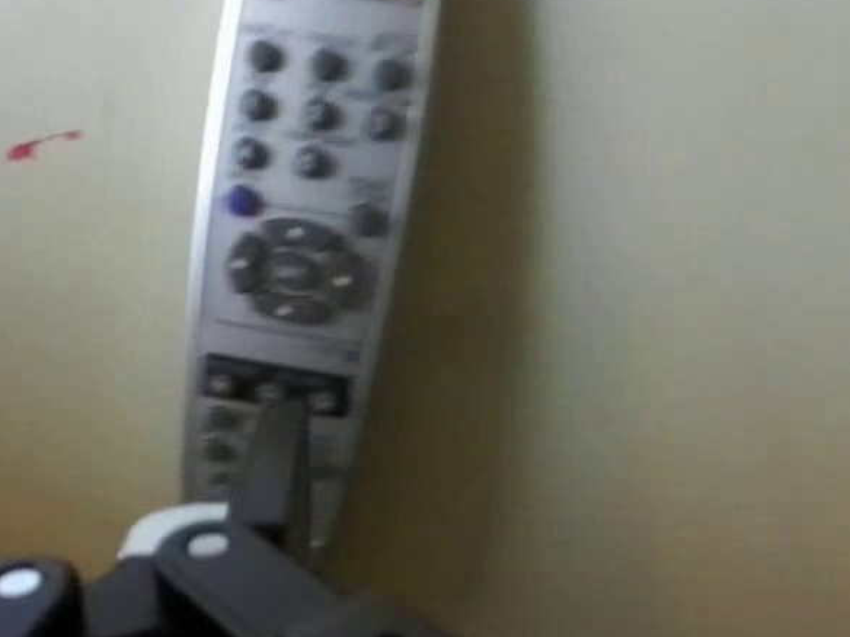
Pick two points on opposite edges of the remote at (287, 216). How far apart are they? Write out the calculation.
Physical size ≈ 5.0 cm
Opposite edges: (198, 203), (403, 235)
Apparent size = √((403 − 198)² + (235 − 203)²) = 207 px
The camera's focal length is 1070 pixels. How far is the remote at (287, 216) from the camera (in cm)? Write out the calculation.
Depth = focal length × physical size ÷ apparent size = 1070 × 5.0 ÷ 207 = 25.8 cm
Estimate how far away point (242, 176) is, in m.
0.253
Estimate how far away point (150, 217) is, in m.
0.268
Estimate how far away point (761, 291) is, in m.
0.252
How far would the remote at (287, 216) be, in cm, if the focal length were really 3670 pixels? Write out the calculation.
Depth = focal length × physical size ÷ apparent size = 3670 × 5.0 ÷ 207 = 88.6 cm
